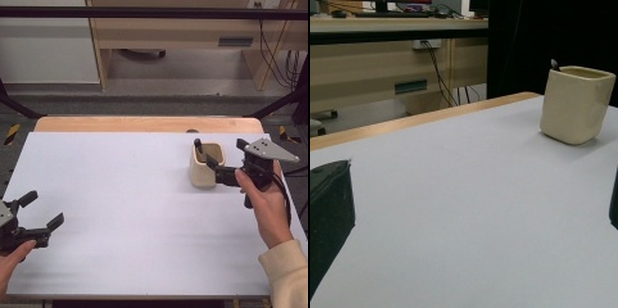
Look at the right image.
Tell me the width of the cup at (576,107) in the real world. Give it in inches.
3.8
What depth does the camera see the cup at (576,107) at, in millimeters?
414
